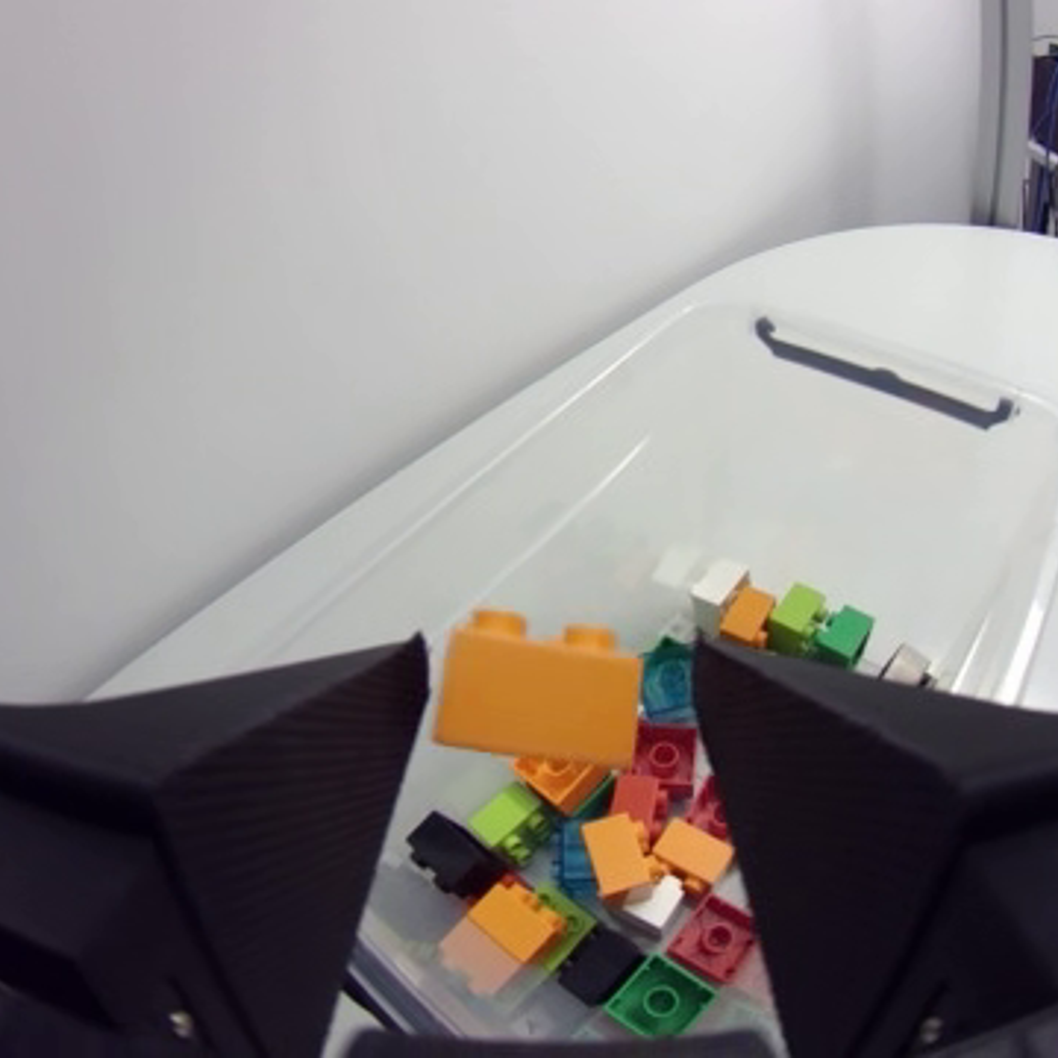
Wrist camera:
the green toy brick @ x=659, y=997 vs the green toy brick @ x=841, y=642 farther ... the green toy brick @ x=841, y=642
